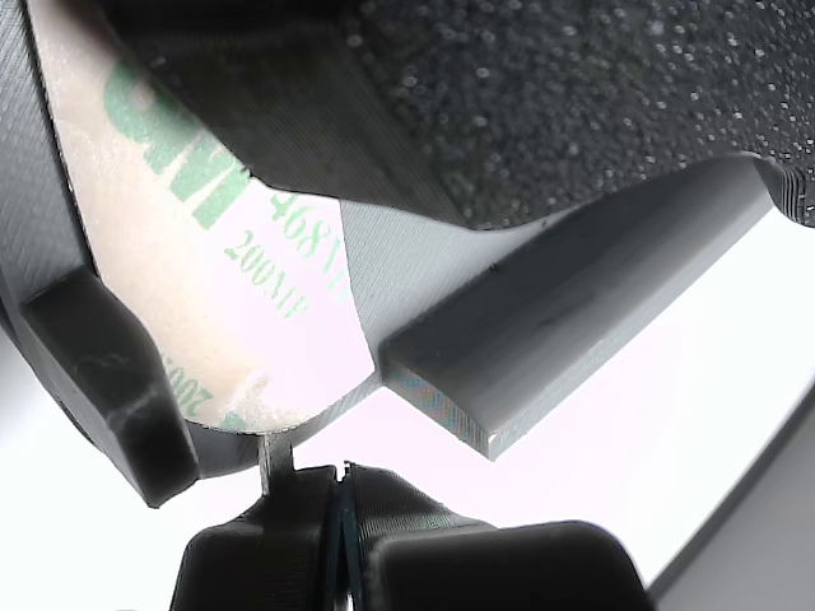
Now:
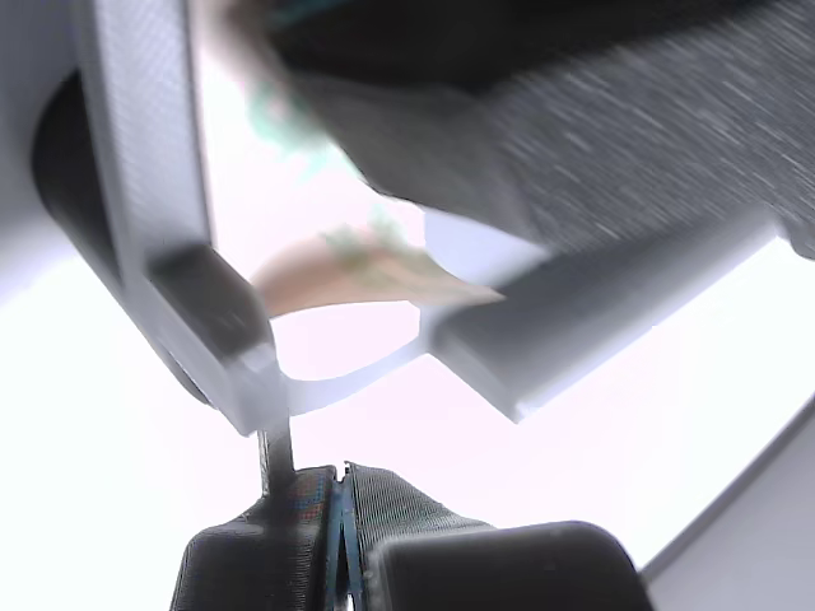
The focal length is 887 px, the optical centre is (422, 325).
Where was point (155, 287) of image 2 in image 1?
[26, 322]
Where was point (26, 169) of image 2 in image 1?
out of view
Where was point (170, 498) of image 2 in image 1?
[132, 558]
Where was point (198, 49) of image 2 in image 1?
[43, 35]
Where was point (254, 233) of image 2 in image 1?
[141, 252]
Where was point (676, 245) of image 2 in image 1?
[653, 234]
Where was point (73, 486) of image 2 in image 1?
[26, 552]
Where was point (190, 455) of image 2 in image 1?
[148, 511]
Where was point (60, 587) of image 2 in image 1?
out of view
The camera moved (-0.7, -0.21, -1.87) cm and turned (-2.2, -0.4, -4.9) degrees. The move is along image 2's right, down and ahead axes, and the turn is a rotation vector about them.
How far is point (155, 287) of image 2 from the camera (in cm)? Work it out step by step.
In image 1: (26, 322)
Lens distortion: too large to triangulate
Depth by eye: about 9.5 cm
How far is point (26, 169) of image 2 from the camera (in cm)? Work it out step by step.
In image 1: out of view, so can't triangulate
Depth by eye: about 13.5 cm
